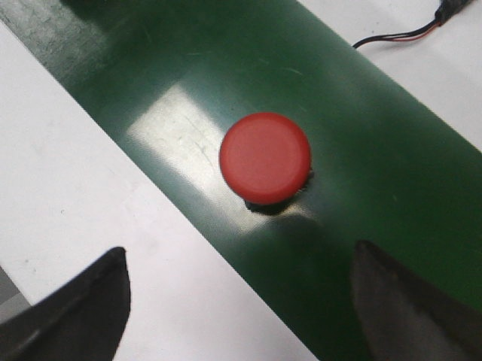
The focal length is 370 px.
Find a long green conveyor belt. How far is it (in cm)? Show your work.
Position in the image: (164, 73)
Edge pixels: (182, 210), (353, 50)
Size in the image = √((353 − 182)² + (210 − 50)²) = 234 px
Physical size ≈ 14.3 cm
Depth = focal length × physical size ÷ size in the image = 370 × 14.3 ÷ 234 = 22.6 cm
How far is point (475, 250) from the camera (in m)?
0.20
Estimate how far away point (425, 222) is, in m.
0.21
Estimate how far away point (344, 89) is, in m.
0.23
